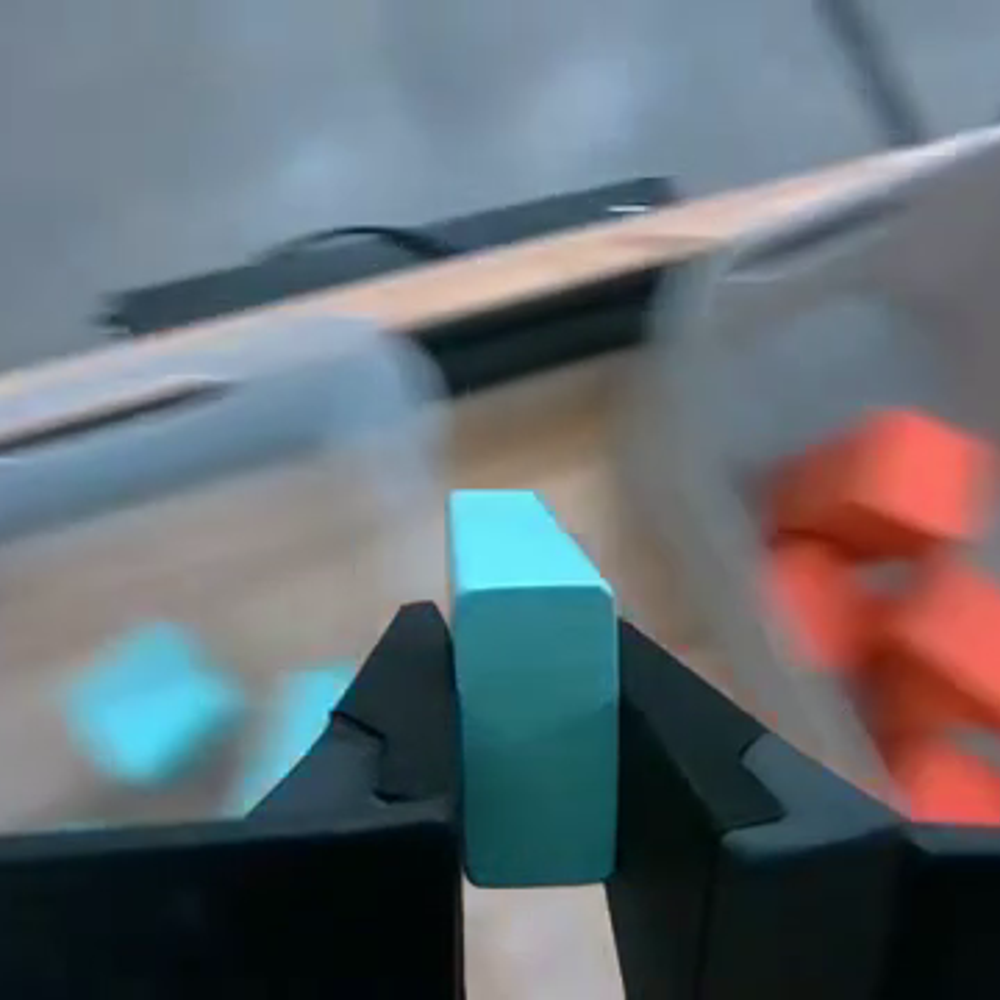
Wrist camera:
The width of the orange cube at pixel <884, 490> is 4 centimeters.
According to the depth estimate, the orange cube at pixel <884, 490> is 23 centimeters from the camera.
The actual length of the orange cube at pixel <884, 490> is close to 6 centimeters.
